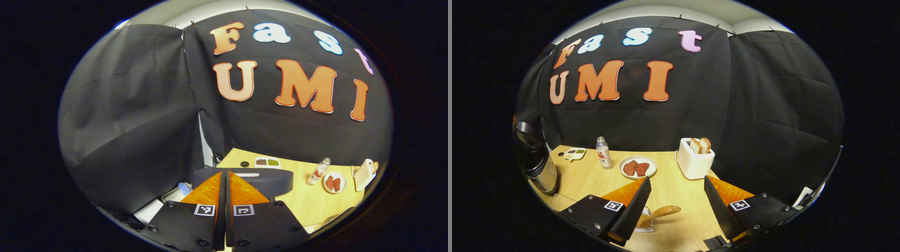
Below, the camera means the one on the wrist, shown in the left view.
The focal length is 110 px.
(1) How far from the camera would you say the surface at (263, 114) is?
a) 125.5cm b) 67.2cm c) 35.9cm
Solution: b
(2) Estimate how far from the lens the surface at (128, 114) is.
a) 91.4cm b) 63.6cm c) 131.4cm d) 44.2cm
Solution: d
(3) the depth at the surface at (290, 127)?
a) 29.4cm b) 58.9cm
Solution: b
